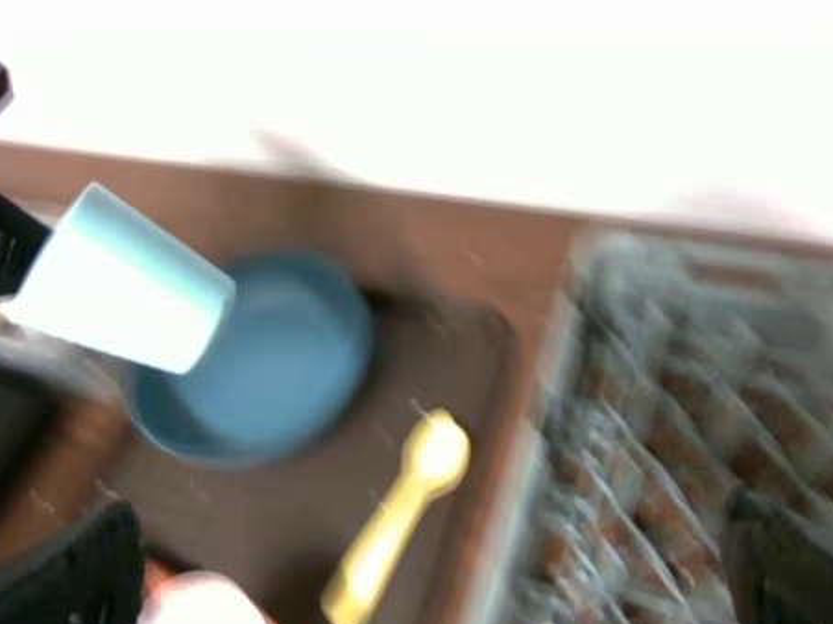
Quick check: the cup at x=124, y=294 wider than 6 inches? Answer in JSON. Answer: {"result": false}
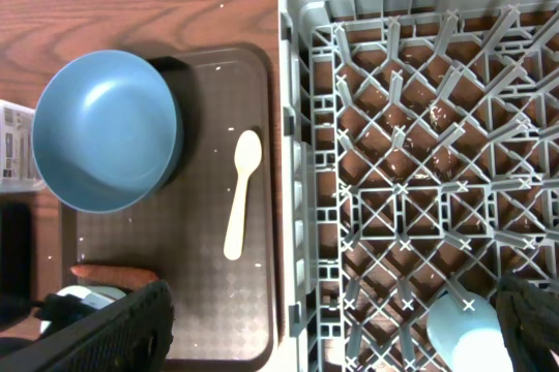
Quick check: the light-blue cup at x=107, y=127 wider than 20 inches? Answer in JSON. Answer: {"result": false}
